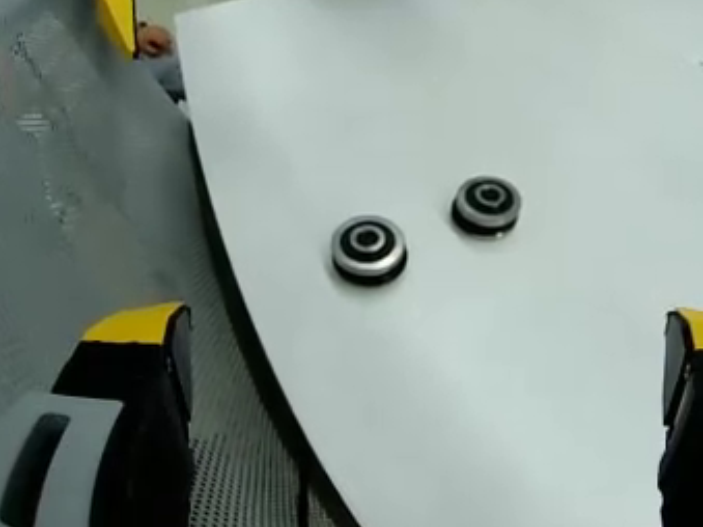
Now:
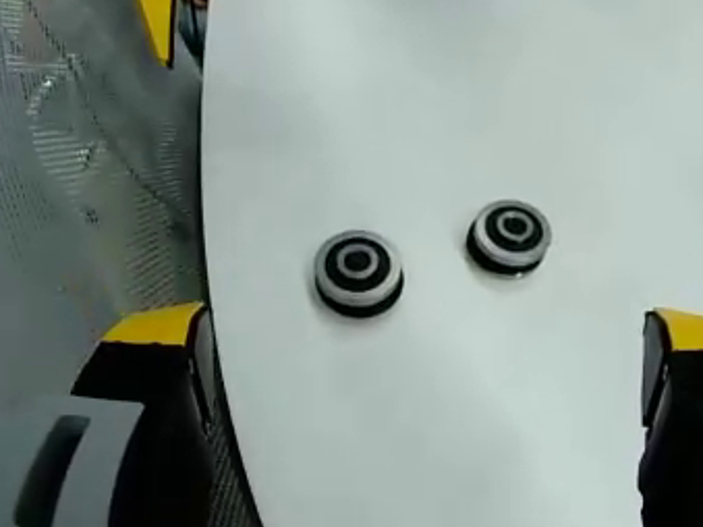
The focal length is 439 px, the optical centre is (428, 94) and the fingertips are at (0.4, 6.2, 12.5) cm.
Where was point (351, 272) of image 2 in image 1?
[363, 248]
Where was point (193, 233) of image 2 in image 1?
[199, 237]
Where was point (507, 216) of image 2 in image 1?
[482, 188]
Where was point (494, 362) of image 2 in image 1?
[494, 306]
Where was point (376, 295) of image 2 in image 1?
[387, 264]
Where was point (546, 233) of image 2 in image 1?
[516, 197]
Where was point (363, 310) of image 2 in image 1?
[377, 278]
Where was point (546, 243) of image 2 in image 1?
[518, 205]
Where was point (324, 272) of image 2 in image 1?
[340, 251]
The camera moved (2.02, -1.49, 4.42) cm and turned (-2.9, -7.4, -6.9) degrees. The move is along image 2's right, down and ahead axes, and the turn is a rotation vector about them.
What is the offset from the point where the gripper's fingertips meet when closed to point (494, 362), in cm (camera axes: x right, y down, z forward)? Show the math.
Match in image 1: (494, 306)
Lens distortion: too large to triangulate
Depth by eye ≈ 17.3 cm
Right of the camera ≈ 3.0 cm
Down from the camera ≈ 12.3 cm
From the fingertips = (right, down, depth) − fingertips = (3.0, 12.3, 17.3) − (0.4, 6.2, 12.5) = (2.6, 6.1, 4.8) cm
If I closed now, would that point be between the fingertips? no
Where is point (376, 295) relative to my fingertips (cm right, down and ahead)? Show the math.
Match in image 1: (387, 264)
Lens distortion: too large to triangulate
Depth by eye ≈ 18.2 cm
Right of the camera ≈ -2.3 cm
Down from the camera ≈ 9.0 cm
From the fingertips = (right, down, depth) − fingertips = (-2.3, 9.0, 18.2) − (0.4, 6.2, 12.5) = (-2.7, 2.8, 5.7) cm
If I closed now, would that point be between the fingertips? no
